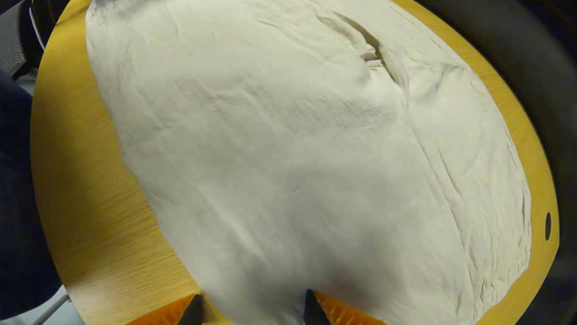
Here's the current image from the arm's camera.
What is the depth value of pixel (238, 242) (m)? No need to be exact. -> approximately 0.15 meters
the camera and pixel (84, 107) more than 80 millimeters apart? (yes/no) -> yes
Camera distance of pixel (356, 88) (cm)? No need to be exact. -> approximately 20 centimeters
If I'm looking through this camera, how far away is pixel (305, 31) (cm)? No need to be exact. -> approximately 23 centimeters
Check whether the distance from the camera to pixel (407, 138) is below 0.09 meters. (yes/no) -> no
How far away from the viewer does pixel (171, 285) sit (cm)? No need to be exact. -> approximately 13 centimeters
